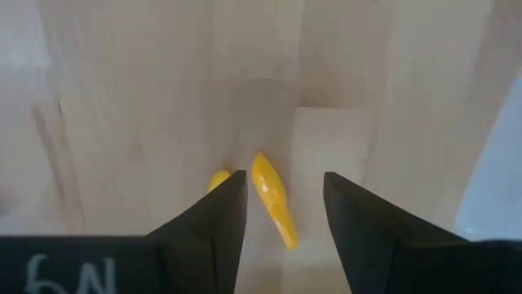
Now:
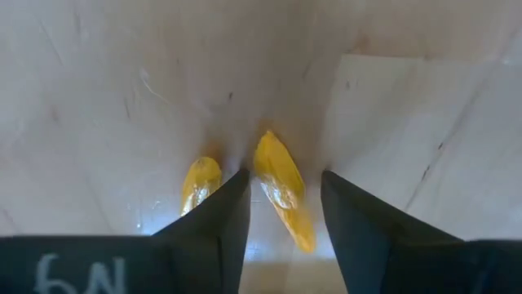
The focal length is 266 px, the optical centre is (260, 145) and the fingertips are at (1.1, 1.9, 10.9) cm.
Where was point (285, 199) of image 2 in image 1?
[272, 197]
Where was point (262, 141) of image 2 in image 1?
[255, 158]
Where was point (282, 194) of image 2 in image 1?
[270, 193]
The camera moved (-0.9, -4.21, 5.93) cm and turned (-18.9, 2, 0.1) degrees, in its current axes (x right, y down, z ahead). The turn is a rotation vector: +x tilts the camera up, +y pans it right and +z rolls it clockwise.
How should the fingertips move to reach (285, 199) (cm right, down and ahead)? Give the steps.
Same point in image 1: (272, 197)
Lens distortion: small
With the camera's turn undone = (272, 197) rotated by (18.9, -2, -0.1) degrees = (263, 108)
Parallax in y = 108 - 199 = -91 px
Pixels from centre = 108 - 145 = -37 px
Depth = (focal length * move down - pixels from centre * move ahead) / parallax = (266 * (-4.21) - (-37) * 5.93) / (-91) = (-1119.86 - (-219.41)) / (-91) = -900.45 / (-91) = 9.9 cm
Right of the camera = (x - centre x) * depth / focal length = (285 - 260) * 9.9 / 266 = 0.9 cm
Down from the camera = (y - centre y) * depth / focal length = (199 - 145) * 9.9 / 266 = 2.0 cm
From the fingertips = (right, down, depth) - fingertips = (0.9, 2.0, 9.9) - (1.1, 1.9, 10.9) = (-0.2, 0.1, -1.0) cm
If I closed now, would that point be between the fingertips? yes
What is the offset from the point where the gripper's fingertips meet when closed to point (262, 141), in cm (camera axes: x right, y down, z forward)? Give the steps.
Same point in image 1: (255, 158)
Lens distortion: small
With the camera's turn undone = (255, 158) rotated by (18.9, -2, -0.1) degrees = (245, 68)
Parallax in y = 68 - 141 = -73 px
Pixels from centre = 68 - 145 = -77 px
Depth = (focal length * move down - pixels from centre * move ahead) / parallax = (266 * (-4.21) - (-77) * 5.93) / (-73) = (-1119.86 - (-456.61)) / (-73) = -663.25 / (-73) = 9.1 cm
Right of the camera = (x - centre x) * depth / focal length = (262 - 260) * 9.1 / 266 = 0.1 cm
Down from the camera = (y - centre y) * depth / focal length = (141 - 145) * 9.1 / 266 = -0.1 cm
From the fingertips = (right, down, depth) - fingertips = (0.1, -0.1, 9.1) - (1.1, 1.9, 10.9) = (-1.0, -2.0, -1.8) cm
If I closed now, would that point be between the fingertips? no
